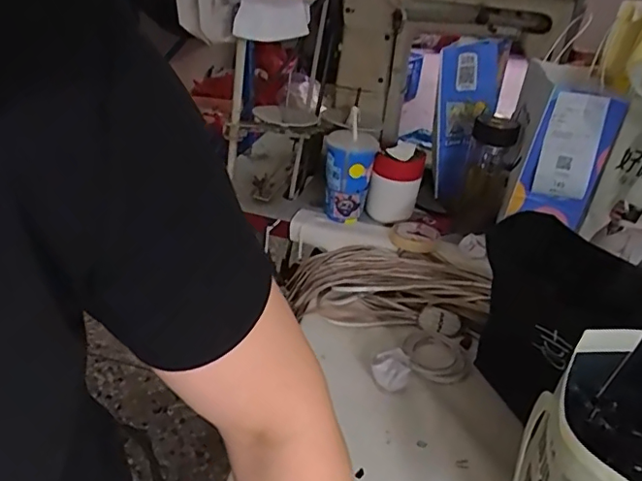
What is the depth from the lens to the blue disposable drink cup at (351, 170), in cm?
105.2
